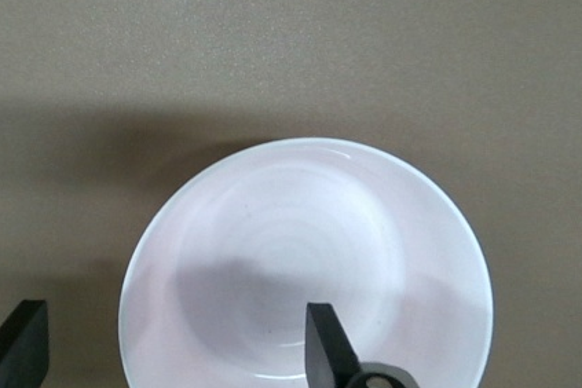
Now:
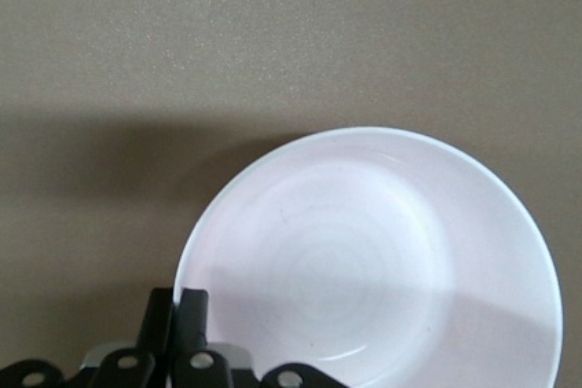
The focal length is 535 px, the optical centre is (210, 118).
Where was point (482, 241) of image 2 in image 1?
[432, 229]
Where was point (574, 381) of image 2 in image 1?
[518, 360]
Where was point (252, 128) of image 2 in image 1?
[223, 120]
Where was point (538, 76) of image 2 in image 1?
[493, 76]
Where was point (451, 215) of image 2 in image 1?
[406, 204]
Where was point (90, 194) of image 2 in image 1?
[70, 180]
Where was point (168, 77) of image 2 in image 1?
[145, 71]
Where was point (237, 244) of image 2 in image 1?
[207, 228]
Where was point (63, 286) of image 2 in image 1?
[44, 265]
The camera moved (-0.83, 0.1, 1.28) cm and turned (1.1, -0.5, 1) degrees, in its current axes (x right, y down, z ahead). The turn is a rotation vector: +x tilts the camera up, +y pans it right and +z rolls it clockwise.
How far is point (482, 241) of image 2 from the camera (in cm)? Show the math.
Match in image 1: (432, 229)
Lens distortion: small
With the camera's turn undone = (432, 229) rotated by (-1.1, 0.5, -1) degrees = (440, 236)
Shift in x = 440 - 482 = -42 px
Pixels from centre = 440 - 210 = 230 px
Depth = (focal length * move right - pixels from centre * move ahead) / shift = (535 * (-0.83) - 230 * 1.28) / (-42) = (-444.05 - 294.4) / (-42) = -738.45 / (-42) = 17.6 cm
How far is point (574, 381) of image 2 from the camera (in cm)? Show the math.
Match in image 1: (518, 360)
Lens distortion: small
With the camera's turn undone = (518, 360) rotated by (-1.1, 0.5, -1) degrees = (531, 368)
Shift in x = 531 - 574 = -43 px
Pixels from centre = 531 - 210 = 321 px
Depth = (focal length * move right - pixels from centre * move ahead) / shift = (535 * (-0.83) - 321 * 1.28) / (-43) = (-444.05 - 410.88) / (-43) = -854.93 / (-43) = 19.9 cm
